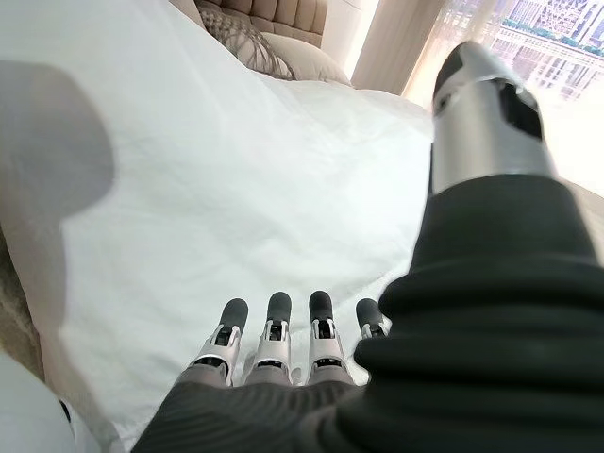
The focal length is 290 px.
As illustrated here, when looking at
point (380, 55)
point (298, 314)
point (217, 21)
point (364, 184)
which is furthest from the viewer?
point (380, 55)

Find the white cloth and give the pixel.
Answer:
(236, 180)

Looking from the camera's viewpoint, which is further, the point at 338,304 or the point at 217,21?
the point at 217,21

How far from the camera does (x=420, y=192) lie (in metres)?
0.520

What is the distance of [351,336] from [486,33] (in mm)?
2935

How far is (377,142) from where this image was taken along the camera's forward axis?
0.660 m

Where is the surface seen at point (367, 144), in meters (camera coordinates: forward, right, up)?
(0.632, 0.146, 0.189)

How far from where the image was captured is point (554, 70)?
6.966 feet

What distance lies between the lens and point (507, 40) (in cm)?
220.6

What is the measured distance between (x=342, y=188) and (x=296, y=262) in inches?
6.76

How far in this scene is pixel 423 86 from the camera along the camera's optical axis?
2.741 m

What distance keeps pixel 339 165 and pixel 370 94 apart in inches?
24.34

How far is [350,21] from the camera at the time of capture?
2444 millimetres

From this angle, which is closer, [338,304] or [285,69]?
[338,304]

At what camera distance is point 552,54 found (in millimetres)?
2081

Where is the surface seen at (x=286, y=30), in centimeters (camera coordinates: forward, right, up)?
(171.9, -8.6, 119.1)

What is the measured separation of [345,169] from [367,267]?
0.221 m

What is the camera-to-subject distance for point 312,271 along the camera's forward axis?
1.056 ft
